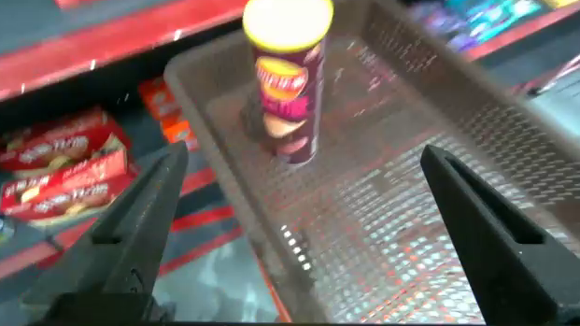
Q1. what depth is the spot at pixel column 342, row 132 at
A1. Around 479 mm

Q2. what depth is the spot at pixel column 18, row 225 at
A2. Around 666 mm

Q3. what depth is the spot at pixel column 456, row 231 at
A3. Around 100 mm

Q4. what depth is the spot at pixel column 79, row 265 at
A4. Around 67 mm

Q5. what depth is the spot at pixel column 71, row 29 at
A5. Around 390 mm

Q6. what depth is the spot at pixel column 163, row 198 at
A6. Around 98 mm

Q7. Estimate the distance that separates the spot at pixel column 456, row 231 and the spot at pixel column 18, row 225.
A7. Around 877 mm

Q8. Estimate the true distance between the spot at pixel column 79, row 265 and the spot at pixel column 163, row 198.
A8. Around 34 mm

